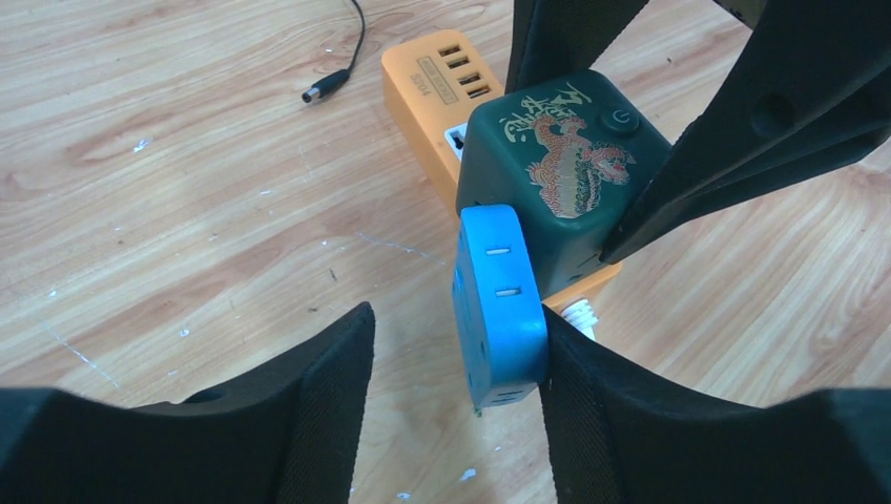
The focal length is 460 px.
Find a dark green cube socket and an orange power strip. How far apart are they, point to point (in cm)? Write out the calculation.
Dark green cube socket: at (564, 156), depth ≈ 13.9 cm
Orange power strip: at (440, 81), depth ≈ 23.0 cm
Gap across the image ≈ 7.1 cm
Depth gap = 23.0 − 13.9 = 9.1 cm
Straight-line distance = √(gap across the image² + depth gap²) = √(7.1² + 9.1²) = 11.5 cm
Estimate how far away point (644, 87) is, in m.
0.299
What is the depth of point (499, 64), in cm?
28.8
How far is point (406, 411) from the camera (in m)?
0.186
